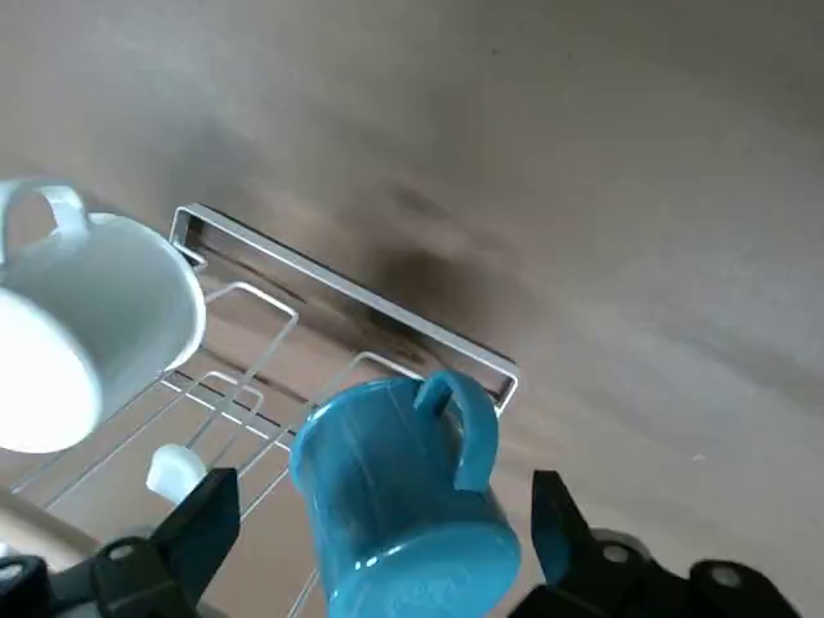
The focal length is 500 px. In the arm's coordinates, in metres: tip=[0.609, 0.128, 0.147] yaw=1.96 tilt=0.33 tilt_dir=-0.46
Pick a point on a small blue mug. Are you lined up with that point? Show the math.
Small blue mug: pixel (415, 547)
Going straight down, the gripper lands at: (393, 467)
Error right in the picture ≈ 0.013 m
Error up in the picture ≈ -0.012 m
Picture right, in the arm's axes = (cos(yaw), sin(yaw)) = (cos(1.96), sin(1.96)) = (-0.379, 0.925)
Picture up, in the arm's axes = (-sin(yaw), cos(yaw)) = (-0.925, -0.379)
Move = error right × picture right + error up × picture up = 0.013 × (-0.379, 0.925) + (-0.012) × (-0.925, -0.379) = (0.006, 0.017) m
Target = tip + move = (0.609, 0.128) + (0.006, 0.017) = (0.615, 0.145) m
Length of the move = √(0.006² + 0.017²) = 0.018 m
Lined up (within 0.02 m)? 0.018 < 0.02, so yes
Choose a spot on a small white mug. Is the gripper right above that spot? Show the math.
Small white mug: pixel (108, 309)
Going straight down, the gripper lands at: (393, 467)
Error right in the picture ≈ -0.104 m
Error up in the picture ≈ 0.045 m
Picture right, in the arm's axes = (cos(yaw), sin(yaw)) = (cos(1.96), sin(1.96)) = (-0.379, 0.925)
Picture up, in the arm's axes = (-sin(yaw), cos(yaw)) = (-0.925, -0.379)
Move = error right × picture right + error up × picture up = -0.104 × (-0.379, 0.925) + 0.045 × (-0.925, -0.379) = (-0.002, -0.113) m
Target = tip + move = (0.609, 0.128) + (-0.002, -0.113) = (0.607, 0.015) m
Length of the move = √((-0.002)² + (-0.113)²) = 0.113 m
Lined up (within 0.02 m)? 0.113 ≥ 0.02, so no
